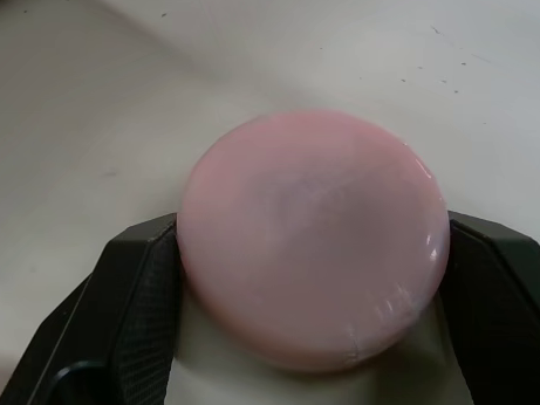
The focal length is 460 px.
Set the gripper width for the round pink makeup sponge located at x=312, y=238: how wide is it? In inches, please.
1.9 inches
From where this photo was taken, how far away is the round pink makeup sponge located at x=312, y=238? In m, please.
0.082 meters
